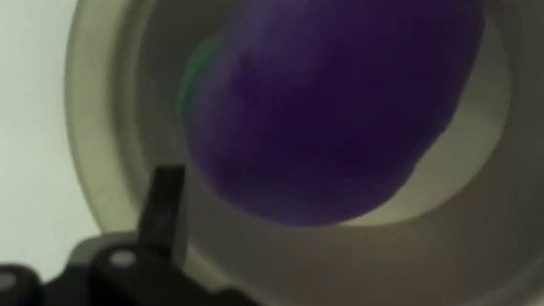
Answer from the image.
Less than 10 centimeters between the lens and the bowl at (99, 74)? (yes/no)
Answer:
no
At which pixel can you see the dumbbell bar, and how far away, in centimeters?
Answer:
I don't see the dumbbell bar anywhere in the frame.
